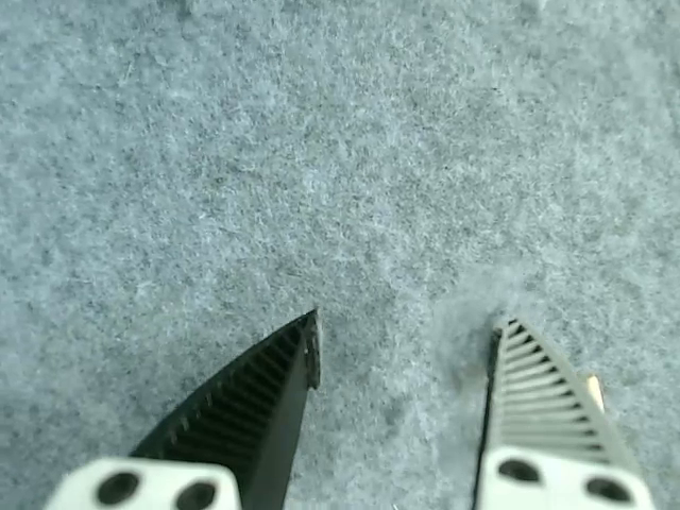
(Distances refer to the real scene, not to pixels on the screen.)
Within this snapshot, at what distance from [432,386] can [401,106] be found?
3.59 inches

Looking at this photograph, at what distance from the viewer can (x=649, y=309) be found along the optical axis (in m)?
0.161

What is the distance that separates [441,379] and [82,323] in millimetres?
117

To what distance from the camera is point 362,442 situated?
16.1cm

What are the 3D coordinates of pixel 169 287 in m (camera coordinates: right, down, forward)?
(-0.054, 0.010, 0.152)

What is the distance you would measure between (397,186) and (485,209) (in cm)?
2.9

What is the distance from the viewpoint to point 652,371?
16.4 centimetres

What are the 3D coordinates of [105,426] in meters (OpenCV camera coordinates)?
(-0.076, 0.055, 0.156)

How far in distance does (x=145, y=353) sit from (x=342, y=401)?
0.216 feet

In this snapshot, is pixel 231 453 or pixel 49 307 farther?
pixel 49 307

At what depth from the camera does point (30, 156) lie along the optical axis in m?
0.144

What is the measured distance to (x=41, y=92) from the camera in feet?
0.462

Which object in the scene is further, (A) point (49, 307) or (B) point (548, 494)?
(A) point (49, 307)

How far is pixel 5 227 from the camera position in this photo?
14.6 cm

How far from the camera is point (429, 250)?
0.506ft

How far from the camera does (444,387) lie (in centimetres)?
16.0

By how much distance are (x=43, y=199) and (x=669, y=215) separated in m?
0.199

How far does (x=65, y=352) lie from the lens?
15.3 cm

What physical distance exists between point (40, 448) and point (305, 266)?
0.344 ft

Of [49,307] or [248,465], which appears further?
[49,307]

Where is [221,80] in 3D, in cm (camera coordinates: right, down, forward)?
(-3.6, -5.3, 14.4)
